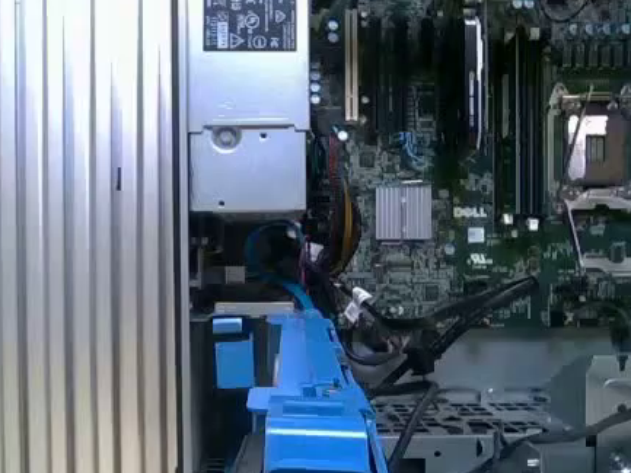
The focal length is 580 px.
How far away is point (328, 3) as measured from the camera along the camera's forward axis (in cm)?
45.8

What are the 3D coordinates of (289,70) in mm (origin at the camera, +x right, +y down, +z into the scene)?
(-15, -88, 314)

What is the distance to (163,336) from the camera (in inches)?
18.15

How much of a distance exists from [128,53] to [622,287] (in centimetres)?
44.2

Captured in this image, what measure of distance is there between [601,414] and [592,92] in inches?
9.70

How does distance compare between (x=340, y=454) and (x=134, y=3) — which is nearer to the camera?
(x=340, y=454)

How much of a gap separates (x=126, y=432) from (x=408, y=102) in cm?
35.1

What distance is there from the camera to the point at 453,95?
0.470 metres

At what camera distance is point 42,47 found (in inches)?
18.17

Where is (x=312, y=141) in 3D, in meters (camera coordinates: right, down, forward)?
(-0.003, -0.065, 0.409)

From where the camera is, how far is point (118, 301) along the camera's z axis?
18.09 inches

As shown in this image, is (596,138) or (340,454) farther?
(596,138)

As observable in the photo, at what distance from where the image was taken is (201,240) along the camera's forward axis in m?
0.333

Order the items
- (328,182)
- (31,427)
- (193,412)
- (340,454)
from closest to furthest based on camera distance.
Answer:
(340,454)
(193,412)
(328,182)
(31,427)

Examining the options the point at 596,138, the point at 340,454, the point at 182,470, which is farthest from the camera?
the point at 596,138

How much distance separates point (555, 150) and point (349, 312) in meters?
0.225

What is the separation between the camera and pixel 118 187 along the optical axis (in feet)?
1.523

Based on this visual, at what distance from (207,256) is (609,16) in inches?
14.65

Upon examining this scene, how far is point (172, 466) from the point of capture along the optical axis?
0.457 metres

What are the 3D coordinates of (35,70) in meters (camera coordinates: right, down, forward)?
(-0.229, -0.136, 0.460)

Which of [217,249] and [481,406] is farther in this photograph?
[481,406]

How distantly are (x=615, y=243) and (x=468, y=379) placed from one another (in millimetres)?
158

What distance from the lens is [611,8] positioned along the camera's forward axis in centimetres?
48.3
